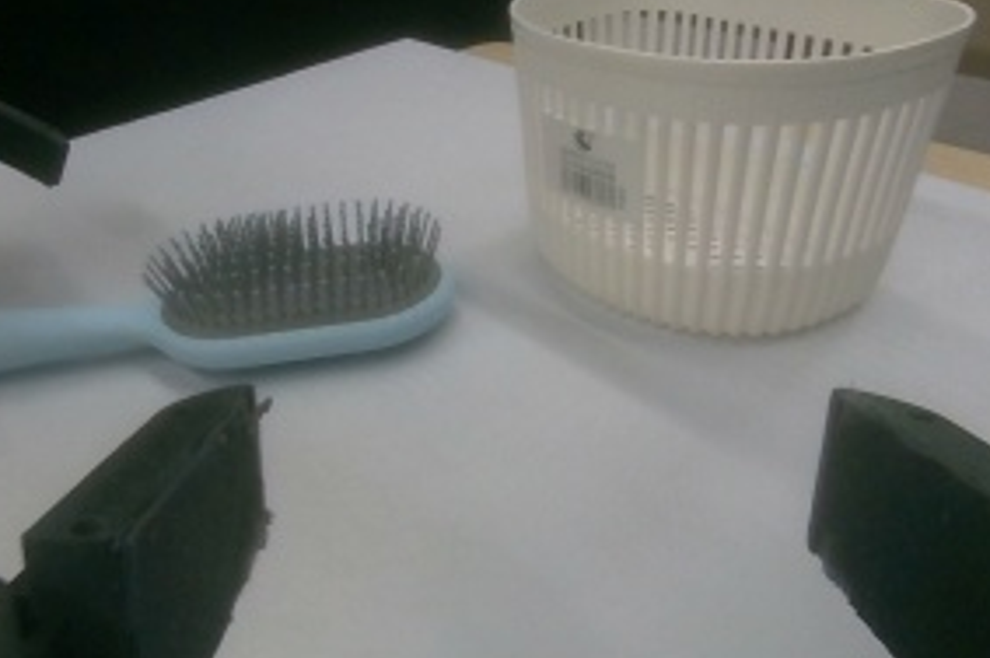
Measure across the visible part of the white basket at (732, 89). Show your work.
Physical size: about 13.5 cm
Edge pixels: (526, 147), (925, 147)
Size in the image = 925 - 526 = 399 px
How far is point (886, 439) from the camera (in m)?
0.086
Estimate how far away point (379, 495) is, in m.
0.234
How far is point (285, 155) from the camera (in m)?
0.453
